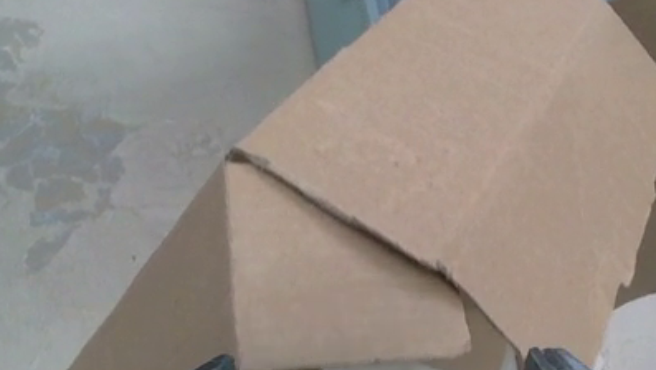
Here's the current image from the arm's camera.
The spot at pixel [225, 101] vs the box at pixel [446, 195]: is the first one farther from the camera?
yes
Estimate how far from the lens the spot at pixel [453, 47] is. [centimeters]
24.5 centimeters.
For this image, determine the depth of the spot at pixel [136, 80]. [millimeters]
It's 516 millimeters away.
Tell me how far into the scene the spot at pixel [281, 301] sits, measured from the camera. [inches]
It's 6.8 inches away.
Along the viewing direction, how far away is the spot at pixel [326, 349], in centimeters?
Its depth is about 17.0 centimeters.
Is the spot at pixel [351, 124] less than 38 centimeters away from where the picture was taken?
yes
